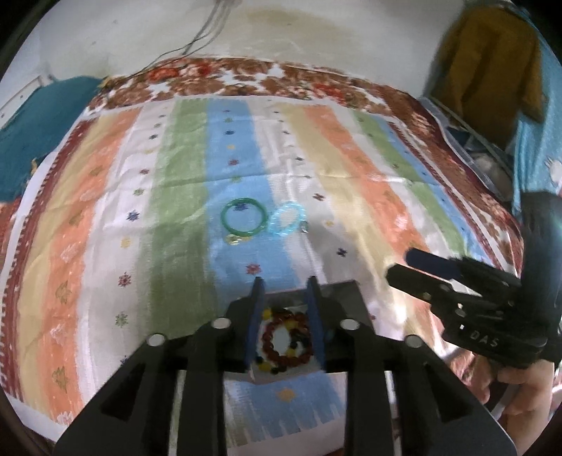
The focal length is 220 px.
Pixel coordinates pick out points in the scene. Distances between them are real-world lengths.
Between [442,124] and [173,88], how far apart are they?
4.325 feet

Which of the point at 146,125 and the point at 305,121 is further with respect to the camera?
the point at 305,121

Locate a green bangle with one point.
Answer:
(243, 220)

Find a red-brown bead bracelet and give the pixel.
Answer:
[287,338]

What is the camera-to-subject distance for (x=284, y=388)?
20.5 cm

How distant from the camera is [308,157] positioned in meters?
0.47

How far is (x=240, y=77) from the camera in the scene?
0.67 metres

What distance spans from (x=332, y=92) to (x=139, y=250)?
87.1 centimetres

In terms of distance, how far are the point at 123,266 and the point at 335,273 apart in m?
0.32

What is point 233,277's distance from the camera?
11.05 inches

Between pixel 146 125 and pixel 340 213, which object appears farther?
pixel 146 125

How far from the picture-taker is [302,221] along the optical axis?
1.170ft

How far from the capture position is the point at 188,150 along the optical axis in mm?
406

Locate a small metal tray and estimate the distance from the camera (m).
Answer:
[346, 290], 0.244 m

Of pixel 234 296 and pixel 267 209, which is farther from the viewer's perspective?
pixel 267 209

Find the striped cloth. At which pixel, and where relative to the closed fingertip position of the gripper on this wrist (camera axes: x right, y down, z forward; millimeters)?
(105,210), offset (-313, -71, 149)

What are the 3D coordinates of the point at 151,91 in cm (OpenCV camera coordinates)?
(-47.1, -49.8, 53.7)

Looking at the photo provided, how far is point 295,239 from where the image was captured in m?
0.34

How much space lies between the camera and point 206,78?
63.1cm

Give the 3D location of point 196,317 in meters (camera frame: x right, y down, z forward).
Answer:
(-0.108, 0.105, 0.233)

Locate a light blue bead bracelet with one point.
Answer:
[287,220]

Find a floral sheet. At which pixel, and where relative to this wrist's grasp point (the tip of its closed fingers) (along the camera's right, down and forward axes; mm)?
(245, 77), offset (-151, -629, 540)

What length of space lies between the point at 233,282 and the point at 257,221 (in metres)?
0.11
